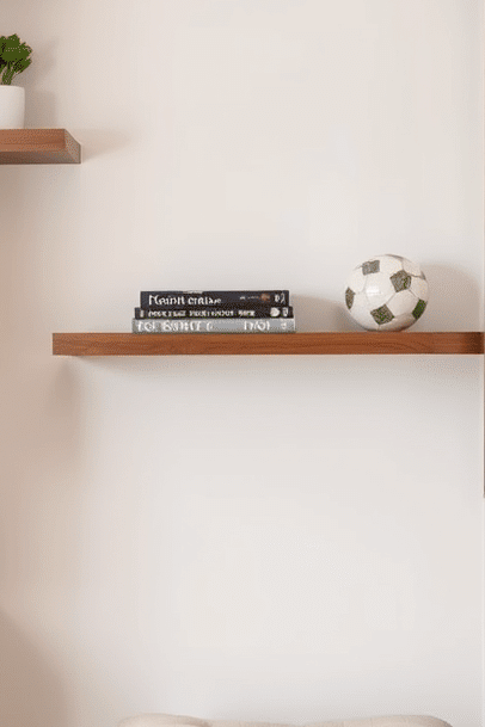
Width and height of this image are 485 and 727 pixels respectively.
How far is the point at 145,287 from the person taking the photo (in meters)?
3.19

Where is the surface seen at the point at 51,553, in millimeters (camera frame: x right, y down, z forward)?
(-427, 426, 3200)

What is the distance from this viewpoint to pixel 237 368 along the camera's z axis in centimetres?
318

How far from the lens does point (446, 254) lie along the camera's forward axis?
3.18m

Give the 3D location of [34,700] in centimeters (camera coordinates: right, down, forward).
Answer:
(-47, 76, 320)

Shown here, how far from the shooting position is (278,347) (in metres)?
2.97

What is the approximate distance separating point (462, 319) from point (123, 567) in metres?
0.93

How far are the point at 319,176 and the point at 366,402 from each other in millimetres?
506

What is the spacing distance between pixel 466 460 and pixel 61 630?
0.97 metres

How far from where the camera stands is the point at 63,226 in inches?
126

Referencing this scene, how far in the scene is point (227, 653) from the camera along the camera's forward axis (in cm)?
318

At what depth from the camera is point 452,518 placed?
10.4 ft

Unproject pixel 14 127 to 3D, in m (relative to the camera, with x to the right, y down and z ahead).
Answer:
(-0.48, -0.50, 3.07)

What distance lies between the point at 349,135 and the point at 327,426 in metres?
0.64

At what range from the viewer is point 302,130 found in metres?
3.18

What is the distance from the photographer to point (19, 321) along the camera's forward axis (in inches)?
126

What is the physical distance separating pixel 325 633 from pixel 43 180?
118 centimetres

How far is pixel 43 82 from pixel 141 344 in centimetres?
67
